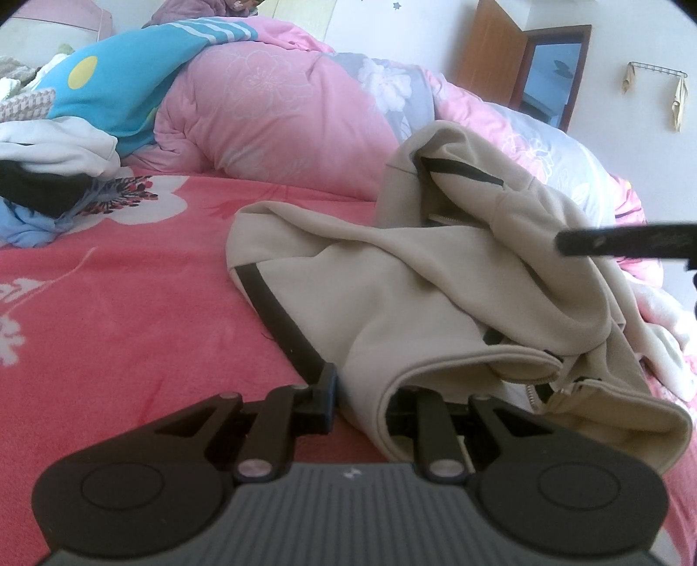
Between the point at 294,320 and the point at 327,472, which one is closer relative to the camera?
the point at 327,472

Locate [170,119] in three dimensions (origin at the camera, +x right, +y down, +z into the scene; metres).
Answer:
(-0.270, -0.264, 0.374)

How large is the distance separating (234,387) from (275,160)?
35.2cm

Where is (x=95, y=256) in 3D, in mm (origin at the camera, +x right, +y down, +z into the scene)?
(-203, -32, 196)

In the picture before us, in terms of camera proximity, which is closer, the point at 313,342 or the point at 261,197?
the point at 313,342

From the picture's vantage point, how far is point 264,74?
1.200 ft

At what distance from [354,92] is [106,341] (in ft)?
1.544

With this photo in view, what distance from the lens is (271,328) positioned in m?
0.183

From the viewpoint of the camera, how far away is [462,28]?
190.5 cm

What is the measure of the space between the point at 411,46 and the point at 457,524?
9.364 ft

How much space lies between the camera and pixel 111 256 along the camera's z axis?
0.202 m

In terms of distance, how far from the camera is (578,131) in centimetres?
157.4

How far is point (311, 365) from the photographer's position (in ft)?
0.526

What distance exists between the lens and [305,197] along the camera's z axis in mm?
432

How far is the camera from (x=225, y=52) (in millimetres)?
336

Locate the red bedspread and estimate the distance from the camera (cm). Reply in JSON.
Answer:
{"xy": [130, 314], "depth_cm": 16.4}

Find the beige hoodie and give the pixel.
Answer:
(414,304)

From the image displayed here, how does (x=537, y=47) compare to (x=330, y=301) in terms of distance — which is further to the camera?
(x=537, y=47)

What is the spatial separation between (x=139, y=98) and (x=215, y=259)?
32.4 cm
